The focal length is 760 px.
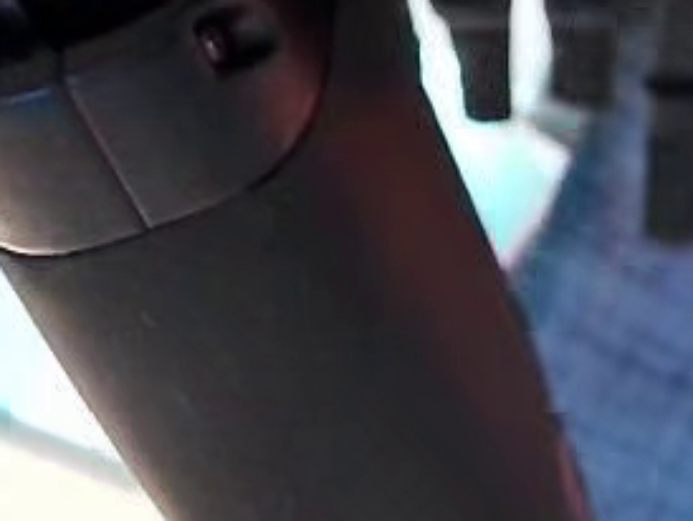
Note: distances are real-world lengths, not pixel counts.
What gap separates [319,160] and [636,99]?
0.15 meters

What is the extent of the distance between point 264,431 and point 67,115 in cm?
3.6

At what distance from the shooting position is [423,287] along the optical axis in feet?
0.24

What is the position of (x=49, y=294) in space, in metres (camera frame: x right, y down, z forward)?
(-0.026, 0.003, 0.077)

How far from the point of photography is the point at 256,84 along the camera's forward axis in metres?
0.06

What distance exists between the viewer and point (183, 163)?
0.214 feet

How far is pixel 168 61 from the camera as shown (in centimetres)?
6.1

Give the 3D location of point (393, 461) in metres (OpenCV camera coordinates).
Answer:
(0.005, 0.021, 0.082)

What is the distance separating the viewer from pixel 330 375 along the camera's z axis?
7.7 centimetres

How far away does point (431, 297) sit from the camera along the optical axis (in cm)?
7.5

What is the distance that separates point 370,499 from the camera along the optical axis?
85 mm

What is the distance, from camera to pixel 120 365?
7.9 centimetres

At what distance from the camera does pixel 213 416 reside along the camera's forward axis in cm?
8.1

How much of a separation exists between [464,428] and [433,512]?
0.42 inches

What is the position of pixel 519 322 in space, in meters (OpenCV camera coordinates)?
(0.019, 0.007, 0.084)

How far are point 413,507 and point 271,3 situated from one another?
0.178 feet
